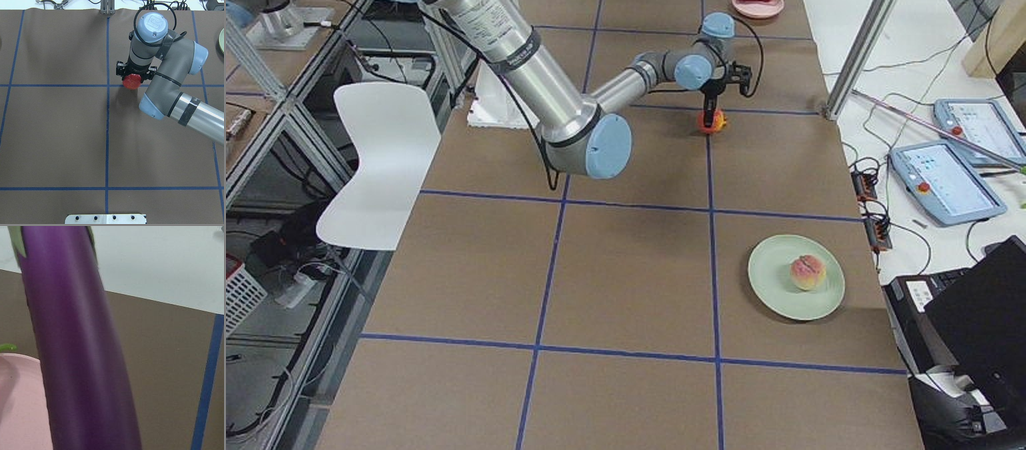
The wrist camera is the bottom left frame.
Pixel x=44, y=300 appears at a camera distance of 11 centimeters.
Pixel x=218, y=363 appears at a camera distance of 35 centimeters.
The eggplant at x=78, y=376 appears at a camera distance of 10 centimeters.
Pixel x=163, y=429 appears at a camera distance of 34 centimeters.
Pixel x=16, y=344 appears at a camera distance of 35 centimeters.
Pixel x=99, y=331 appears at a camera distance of 11 centimeters.
